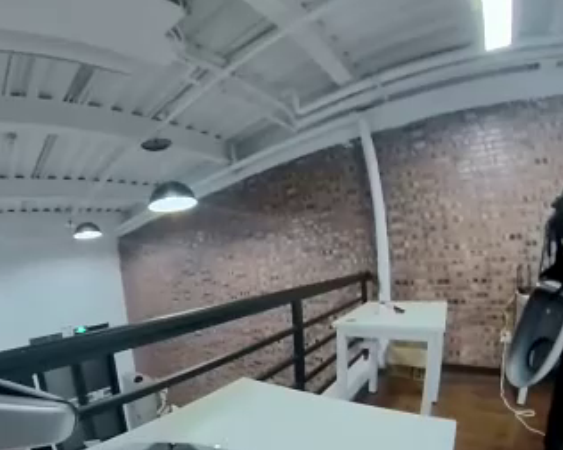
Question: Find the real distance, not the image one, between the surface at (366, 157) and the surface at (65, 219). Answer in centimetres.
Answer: roughly 513.3 centimetres

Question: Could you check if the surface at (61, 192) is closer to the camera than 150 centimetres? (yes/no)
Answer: no

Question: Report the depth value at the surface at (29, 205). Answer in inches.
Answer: roughly 138.7 inches

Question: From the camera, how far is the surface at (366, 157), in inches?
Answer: roughly 111.9 inches

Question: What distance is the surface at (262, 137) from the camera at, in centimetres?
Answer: roughly 370.1 centimetres

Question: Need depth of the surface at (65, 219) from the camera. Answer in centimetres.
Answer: roughly 427.0 centimetres

